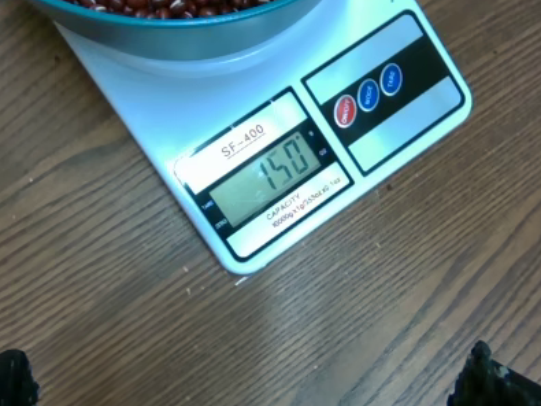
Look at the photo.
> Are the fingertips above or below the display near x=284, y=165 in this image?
below
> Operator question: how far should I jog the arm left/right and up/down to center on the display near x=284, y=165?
0.015 meters right / 0.003 meters up
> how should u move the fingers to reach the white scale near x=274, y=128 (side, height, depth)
0.010 meters right / 0.018 meters up / 0.136 meters forward
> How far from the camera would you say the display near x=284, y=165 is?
0.210 meters
